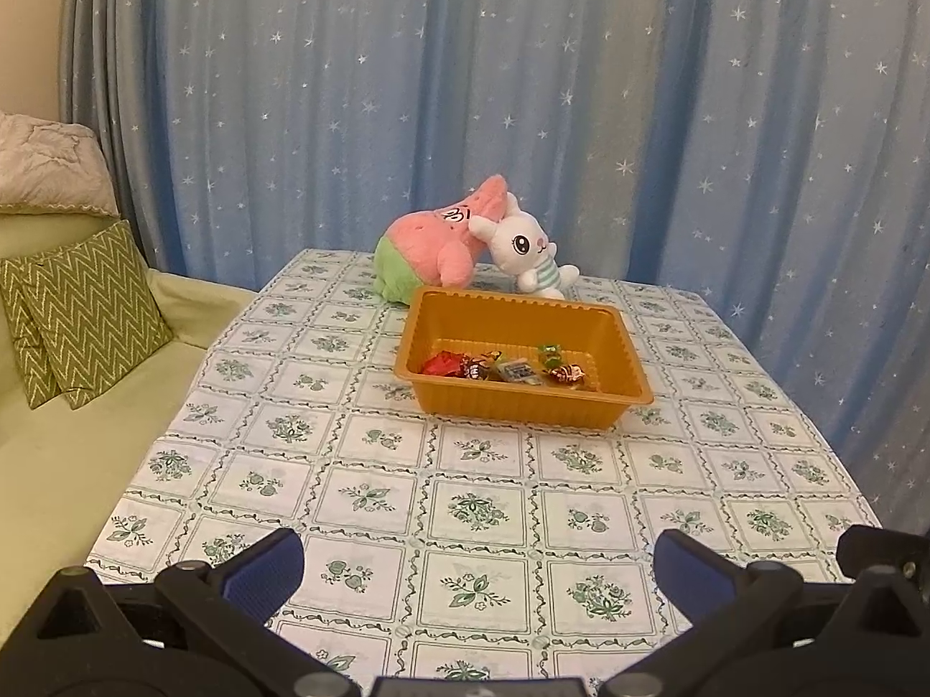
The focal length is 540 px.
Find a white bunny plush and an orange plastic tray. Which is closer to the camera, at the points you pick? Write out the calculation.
White bunny plush: pixel (520, 245), depth ≈ 78.0 cm
Orange plastic tray: pixel (448, 319), depth ≈ 70.6 cm
Depths: 70.6 < 78.0
Closer to the camera: orange plastic tray
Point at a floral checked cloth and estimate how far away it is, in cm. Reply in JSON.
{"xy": [467, 550], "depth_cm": 43.9}
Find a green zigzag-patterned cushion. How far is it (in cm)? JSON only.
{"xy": [89, 300], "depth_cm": 102.4}
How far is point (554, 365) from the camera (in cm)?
68.4
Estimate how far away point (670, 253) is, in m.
1.04
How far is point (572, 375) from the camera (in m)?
0.66
